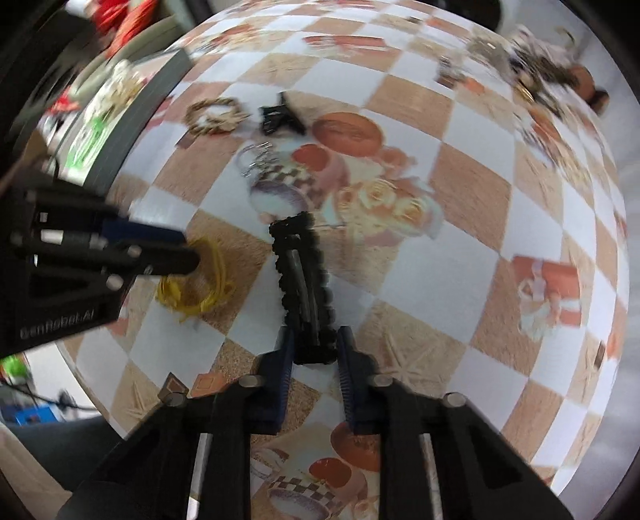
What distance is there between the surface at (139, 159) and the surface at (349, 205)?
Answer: 8.2 inches
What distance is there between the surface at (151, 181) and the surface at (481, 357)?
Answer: 11.2 inches
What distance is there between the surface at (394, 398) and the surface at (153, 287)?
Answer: 6.6 inches
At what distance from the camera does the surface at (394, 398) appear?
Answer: 2.8 inches
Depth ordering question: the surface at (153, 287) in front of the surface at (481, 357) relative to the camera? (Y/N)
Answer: N
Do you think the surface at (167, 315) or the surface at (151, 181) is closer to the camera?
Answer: the surface at (167, 315)
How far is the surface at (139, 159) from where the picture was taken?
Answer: 7.0 inches
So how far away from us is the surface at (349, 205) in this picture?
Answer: 5.7 inches
